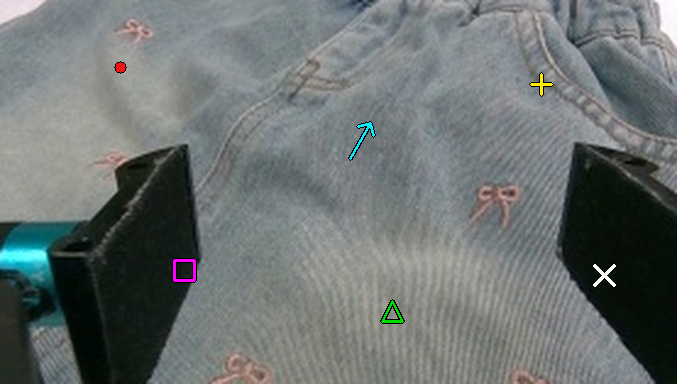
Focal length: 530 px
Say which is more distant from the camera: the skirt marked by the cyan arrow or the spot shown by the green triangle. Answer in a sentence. Between the skirt marked by the cyan arrow and the spot shown by the green triangle, the object deeper in the scene is the skirt marked by the cyan arrow.
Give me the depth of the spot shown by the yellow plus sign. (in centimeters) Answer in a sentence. In camera coordinates, the spot shown by the yellow plus sign has a depth of 21 cm.
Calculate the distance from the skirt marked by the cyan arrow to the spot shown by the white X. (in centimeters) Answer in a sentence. The skirt marked by the cyan arrow and the spot shown by the white X sit about 12 cm from each other.
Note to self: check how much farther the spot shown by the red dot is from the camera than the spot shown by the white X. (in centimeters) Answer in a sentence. In this image, the spot shown by the red dot is behind the spot shown by the white X by roughly 17 cm.
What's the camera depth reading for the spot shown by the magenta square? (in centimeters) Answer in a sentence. The distance from the camera to the spot shown by the magenta square is 10 cm.
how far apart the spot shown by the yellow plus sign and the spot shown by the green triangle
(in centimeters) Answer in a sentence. The real-world distance between the spot shown by the yellow plus sign and the spot shown by the green triangle is approximately 11 cm.
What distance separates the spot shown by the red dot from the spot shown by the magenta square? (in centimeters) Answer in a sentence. Between the spot shown by the red dot and the spot shown by the magenta square, the distance is 20 cm.
